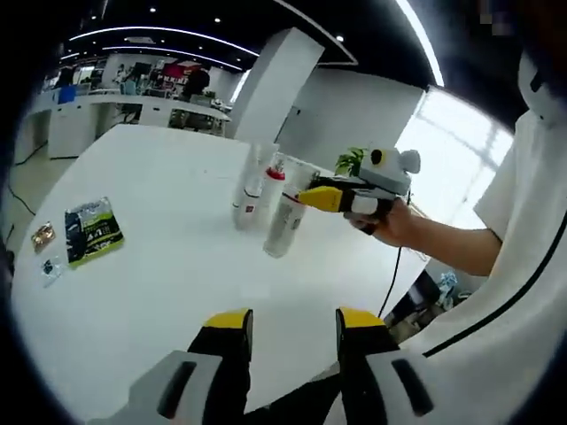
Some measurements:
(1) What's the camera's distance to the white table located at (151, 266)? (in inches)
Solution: Estimated at 8.3 inches.
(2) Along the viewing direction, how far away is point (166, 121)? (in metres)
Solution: I'd say 1.585 metres.
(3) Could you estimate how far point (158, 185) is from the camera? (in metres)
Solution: 0.358 metres.
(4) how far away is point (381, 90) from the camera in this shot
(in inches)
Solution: Roughly 84.4 inches.
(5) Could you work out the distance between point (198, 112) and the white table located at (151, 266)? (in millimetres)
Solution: roughly 2344 millimetres
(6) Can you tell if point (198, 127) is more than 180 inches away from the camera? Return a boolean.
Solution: false
